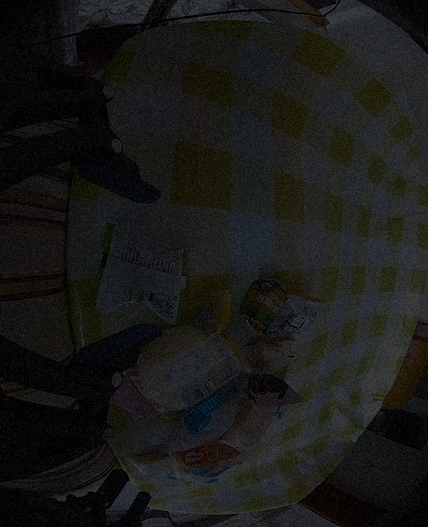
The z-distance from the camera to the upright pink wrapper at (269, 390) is 13.1 cm.
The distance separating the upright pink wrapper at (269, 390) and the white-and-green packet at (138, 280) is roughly 12.7 cm.
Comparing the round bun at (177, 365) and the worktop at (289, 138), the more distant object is the worktop.
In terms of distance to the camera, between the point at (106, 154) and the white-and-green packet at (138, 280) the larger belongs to the white-and-green packet at (138, 280).
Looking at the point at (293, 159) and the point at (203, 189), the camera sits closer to the point at (203, 189).
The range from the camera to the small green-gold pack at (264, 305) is 18.0 cm.
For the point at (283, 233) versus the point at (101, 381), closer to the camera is the point at (101, 381).
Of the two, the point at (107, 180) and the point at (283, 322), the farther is the point at (283, 322).
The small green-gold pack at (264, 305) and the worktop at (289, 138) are 20.2 cm apart.
